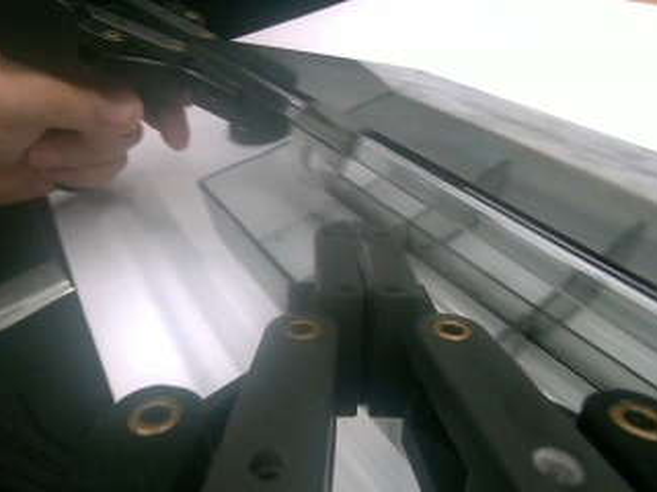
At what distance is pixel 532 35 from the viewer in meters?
0.370

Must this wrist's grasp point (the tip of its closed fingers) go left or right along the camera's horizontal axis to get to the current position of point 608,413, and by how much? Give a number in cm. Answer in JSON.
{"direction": "right", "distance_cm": 3.0}

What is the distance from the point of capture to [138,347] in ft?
0.609

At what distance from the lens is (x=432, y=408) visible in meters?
0.066

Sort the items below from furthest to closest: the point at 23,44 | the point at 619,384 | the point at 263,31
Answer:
the point at 263,31 → the point at 23,44 → the point at 619,384

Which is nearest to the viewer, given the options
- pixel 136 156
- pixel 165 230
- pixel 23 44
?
pixel 23 44

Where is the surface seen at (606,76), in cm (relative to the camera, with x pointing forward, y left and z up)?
(30.4, -18.7, 11.4)

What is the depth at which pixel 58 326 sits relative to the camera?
0.301 meters

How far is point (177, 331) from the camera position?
190 millimetres

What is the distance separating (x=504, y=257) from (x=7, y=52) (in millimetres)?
218

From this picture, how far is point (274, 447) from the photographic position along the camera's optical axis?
0.162 feet

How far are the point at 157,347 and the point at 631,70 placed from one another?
34.3 centimetres

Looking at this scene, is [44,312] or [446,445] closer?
[446,445]

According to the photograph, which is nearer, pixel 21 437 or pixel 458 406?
pixel 458 406

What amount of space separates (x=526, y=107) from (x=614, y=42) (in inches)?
5.02

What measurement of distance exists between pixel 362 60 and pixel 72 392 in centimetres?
32.4

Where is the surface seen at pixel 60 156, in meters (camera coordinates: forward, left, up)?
(0.211, 0.130, 0.043)

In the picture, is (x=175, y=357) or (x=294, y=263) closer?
(x=175, y=357)

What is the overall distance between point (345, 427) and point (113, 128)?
15.1 centimetres

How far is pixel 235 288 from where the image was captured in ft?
0.666

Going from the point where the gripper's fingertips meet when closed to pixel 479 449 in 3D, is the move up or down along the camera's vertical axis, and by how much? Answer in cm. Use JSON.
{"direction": "down", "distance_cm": 1.7}

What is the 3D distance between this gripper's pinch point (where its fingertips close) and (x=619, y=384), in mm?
94

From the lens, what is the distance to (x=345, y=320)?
0.263 feet

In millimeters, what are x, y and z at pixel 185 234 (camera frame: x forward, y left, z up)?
(236, 76, 6)

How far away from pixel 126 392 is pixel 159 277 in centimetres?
6.2

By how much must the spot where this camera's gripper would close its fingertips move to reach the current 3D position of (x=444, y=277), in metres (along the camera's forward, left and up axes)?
(0.075, -0.043, -0.007)

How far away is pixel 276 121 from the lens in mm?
173
